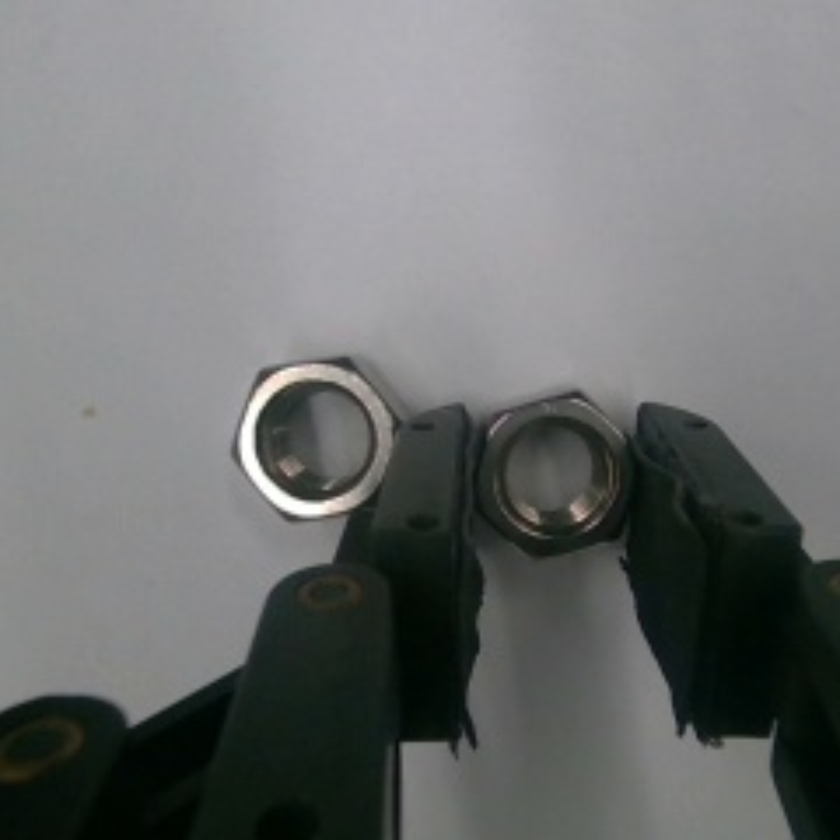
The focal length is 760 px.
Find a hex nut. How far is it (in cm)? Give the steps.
Pixel: (306, 495)
Edge pixels: (259, 489), (372, 376)
Span in the image = sqrt((372 - 259)**2 + (489 - 376)**2) = 160 px
True span ~ 2.1 cm
Distance from the camera = focal length * true span / span in the image = 760 * 2.1 / 160 = 10.0 cm
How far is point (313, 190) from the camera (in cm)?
10.7
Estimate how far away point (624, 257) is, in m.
0.108
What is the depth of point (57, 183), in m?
0.108
